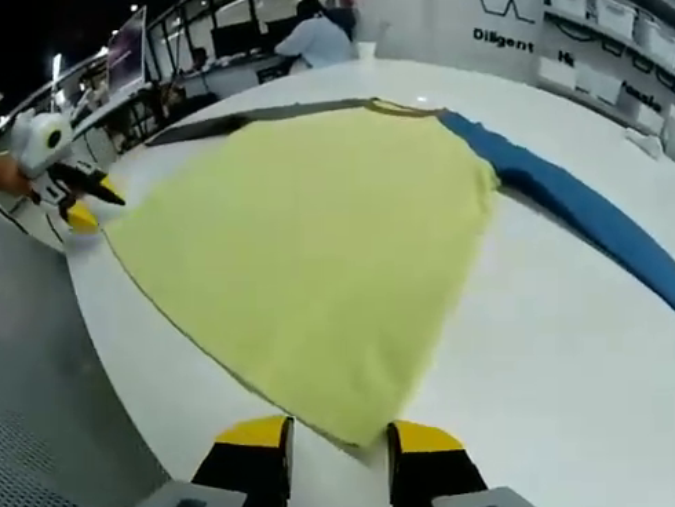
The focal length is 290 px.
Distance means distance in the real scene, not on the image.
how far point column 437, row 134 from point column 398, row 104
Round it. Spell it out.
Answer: Sixteen centimetres.
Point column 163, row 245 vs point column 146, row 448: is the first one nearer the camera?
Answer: No.
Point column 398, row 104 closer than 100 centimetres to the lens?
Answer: Yes.
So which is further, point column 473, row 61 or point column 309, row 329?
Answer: Point column 473, row 61.
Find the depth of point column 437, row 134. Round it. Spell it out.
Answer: Thirty-two centimetres.
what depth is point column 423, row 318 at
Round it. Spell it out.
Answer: Fifteen centimetres.
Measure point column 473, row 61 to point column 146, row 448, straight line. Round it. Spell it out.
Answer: Two hundred eighty-six centimetres.
